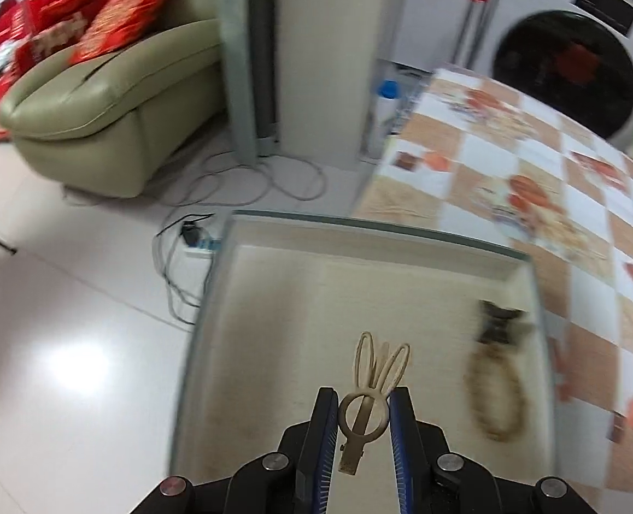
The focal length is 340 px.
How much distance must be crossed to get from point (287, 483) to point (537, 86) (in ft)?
3.801

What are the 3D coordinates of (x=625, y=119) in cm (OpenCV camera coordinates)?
(94.6, -51.2, 67.5)

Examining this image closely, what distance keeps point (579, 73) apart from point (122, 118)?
4.015 ft

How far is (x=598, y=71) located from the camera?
631 mm

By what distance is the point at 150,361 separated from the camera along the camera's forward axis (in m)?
0.744

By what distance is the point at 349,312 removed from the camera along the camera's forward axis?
21.1 cm

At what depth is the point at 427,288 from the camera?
22.2 cm

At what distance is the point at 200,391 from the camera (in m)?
0.176

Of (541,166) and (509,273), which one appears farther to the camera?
(541,166)

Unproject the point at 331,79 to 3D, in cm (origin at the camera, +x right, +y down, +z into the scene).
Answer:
(2.5, -49.7, 84.7)

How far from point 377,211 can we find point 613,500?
308mm

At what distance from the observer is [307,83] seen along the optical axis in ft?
2.898

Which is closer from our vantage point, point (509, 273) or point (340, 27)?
point (509, 273)

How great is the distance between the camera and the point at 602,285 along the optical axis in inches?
9.21

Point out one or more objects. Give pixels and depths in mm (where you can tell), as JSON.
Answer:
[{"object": "washing machine", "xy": [569, 58], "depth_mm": 662}, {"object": "beige rabbit-ear hair clip", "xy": [369, 391], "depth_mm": 120}, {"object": "green sofa", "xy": [121, 80], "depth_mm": 559}, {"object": "orange-and-white checked cloth", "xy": [551, 200], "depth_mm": 290}, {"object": "bangle", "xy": [497, 392]}, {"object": "dark bow", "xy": [496, 324], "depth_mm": 206}]

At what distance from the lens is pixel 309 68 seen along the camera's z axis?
2.748ft

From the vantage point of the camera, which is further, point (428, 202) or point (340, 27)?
point (340, 27)

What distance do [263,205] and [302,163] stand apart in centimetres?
22.0
